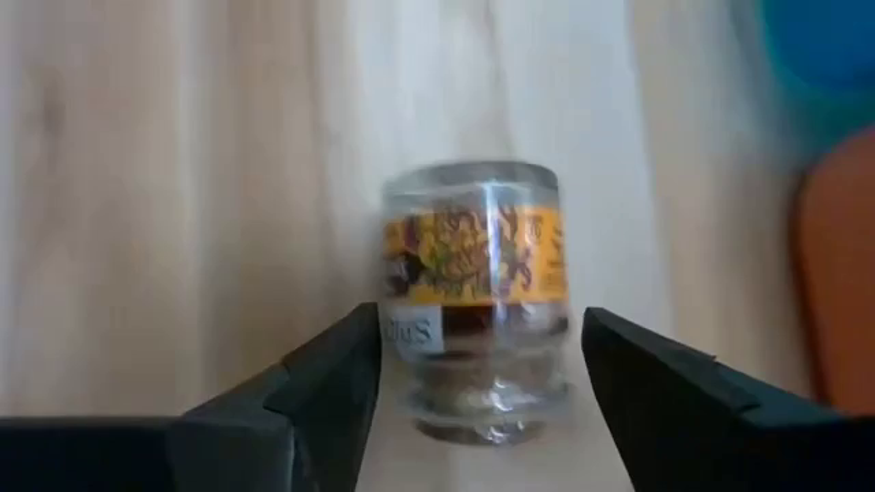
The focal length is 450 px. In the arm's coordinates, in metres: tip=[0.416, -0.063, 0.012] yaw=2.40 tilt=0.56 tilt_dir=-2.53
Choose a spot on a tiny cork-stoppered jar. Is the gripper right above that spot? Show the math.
Tiny cork-stoppered jar: pixel (475, 295)
Going straight down, the gripper lands at: (484, 323)
Gap right in the picture ≈ -0.006 m
Gap up in the picture ≈ 0.005 m
Picture right, in the arm's axes = (cos(yaw), sin(yaw)) = (cos(2.40), sin(2.40)) = (-0.737, 0.675)
Picture up, in the arm's axes = (-sin(yaw), cos(yaw)) = (-0.675, -0.737)
Move = gap right × picture right + gap up × picture up = -0.006 × (-0.737, 0.675) + 0.005 × (-0.675, -0.737) = (0.001, -0.008) m
New position = tip + move = (0.416, -0.063) + (0.001, -0.008) = (0.417, -0.071) m
Distance to move = √(0.001² + (-0.008)²) = 0.008 m
Lined up (within 0.02 m)? 0.008 < 0.02, so yes
